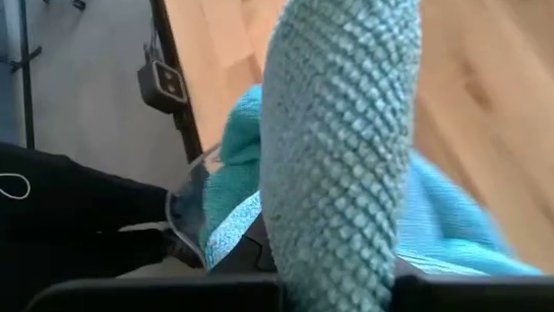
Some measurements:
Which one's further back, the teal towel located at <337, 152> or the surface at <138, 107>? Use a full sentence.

Of the teal towel located at <337, 152> and the surface at <138, 107>, the one farther from the camera is the surface at <138, 107>.

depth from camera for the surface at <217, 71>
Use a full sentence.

The depth of the surface at <217, 71> is 0.388 m.

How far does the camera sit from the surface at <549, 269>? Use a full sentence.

Measured from the camera, the surface at <549, 269> is 0.239 m away.

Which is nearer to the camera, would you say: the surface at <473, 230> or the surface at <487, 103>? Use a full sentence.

When the surface at <473, 230> and the surface at <487, 103> are compared by distance to the camera, the closer is the surface at <473, 230>.

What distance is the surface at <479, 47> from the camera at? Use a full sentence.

The z-distance from the camera to the surface at <479, 47> is 0.286 m.

